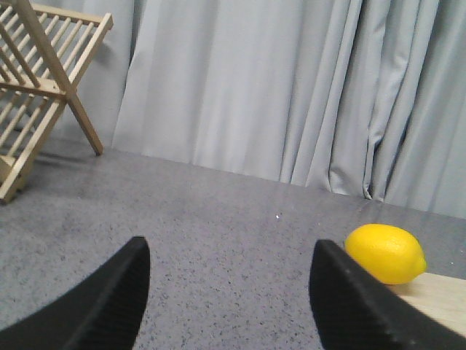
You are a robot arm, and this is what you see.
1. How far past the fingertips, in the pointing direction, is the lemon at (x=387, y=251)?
24.0 cm
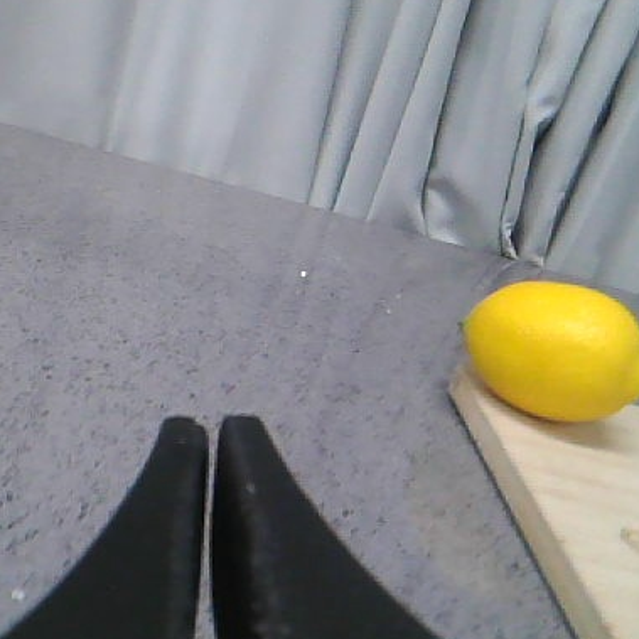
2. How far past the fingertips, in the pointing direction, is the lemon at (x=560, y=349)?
25.1 cm
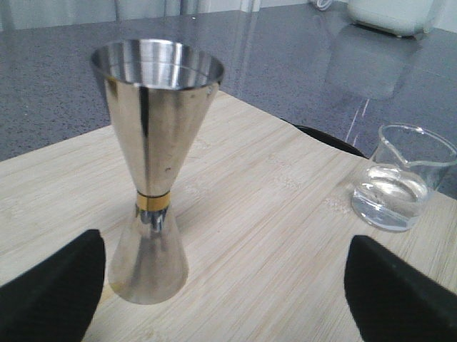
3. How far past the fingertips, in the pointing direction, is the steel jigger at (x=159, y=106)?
1.3 cm
